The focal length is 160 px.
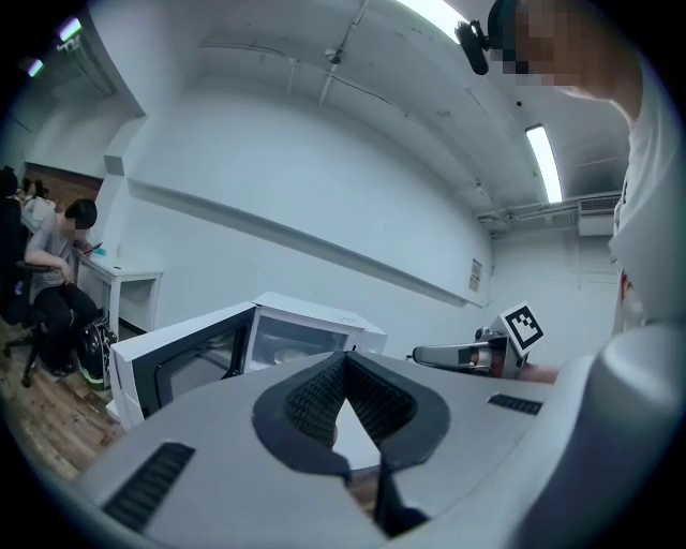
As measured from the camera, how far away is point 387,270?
73.67 inches

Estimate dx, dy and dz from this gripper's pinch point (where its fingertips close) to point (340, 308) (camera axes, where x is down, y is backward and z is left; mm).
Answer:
(311, -1565, 39)

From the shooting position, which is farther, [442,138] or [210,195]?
[442,138]

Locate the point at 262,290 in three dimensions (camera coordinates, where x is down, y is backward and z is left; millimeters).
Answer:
(151, -1395, 747)

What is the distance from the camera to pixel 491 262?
270.2cm

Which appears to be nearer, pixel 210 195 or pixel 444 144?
pixel 210 195

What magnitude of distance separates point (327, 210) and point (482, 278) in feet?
10.21

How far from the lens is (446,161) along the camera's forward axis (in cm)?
174.3

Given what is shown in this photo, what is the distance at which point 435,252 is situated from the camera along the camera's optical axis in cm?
199.3

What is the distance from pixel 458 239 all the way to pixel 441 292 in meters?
0.88

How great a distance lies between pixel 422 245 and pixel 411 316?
0.95 metres

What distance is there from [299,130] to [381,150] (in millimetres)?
975

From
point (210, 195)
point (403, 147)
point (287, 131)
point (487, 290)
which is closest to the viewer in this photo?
point (210, 195)

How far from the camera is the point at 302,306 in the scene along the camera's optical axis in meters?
0.59

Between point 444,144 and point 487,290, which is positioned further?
point 487,290

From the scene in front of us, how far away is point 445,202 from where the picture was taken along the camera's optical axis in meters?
2.09

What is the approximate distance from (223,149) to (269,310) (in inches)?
66.67

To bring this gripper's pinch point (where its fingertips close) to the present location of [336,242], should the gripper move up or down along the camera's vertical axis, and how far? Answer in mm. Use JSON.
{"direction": "up", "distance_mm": 343}

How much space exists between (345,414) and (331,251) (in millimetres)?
1402

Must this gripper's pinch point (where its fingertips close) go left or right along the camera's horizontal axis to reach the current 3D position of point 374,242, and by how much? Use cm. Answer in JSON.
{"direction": "right", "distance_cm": 31.8}

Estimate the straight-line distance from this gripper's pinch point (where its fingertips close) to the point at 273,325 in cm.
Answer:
67.6

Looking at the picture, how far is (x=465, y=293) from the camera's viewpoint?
2.31 metres

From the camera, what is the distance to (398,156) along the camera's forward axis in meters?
1.76

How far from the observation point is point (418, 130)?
1462 mm

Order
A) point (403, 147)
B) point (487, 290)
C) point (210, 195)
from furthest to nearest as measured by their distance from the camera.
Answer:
point (487, 290) > point (403, 147) > point (210, 195)

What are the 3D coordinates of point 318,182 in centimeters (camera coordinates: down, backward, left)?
(-87.4, -142.4, 23.3)

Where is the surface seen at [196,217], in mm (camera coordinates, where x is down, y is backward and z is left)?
(-521, -1142, 1347)
